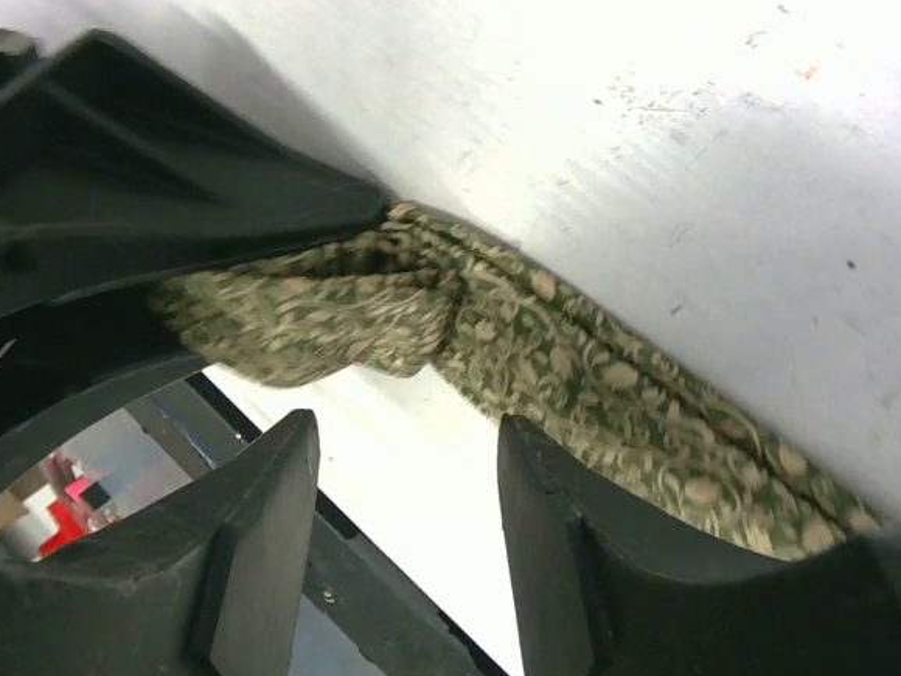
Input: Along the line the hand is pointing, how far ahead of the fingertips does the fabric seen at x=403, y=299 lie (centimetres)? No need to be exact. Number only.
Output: 3
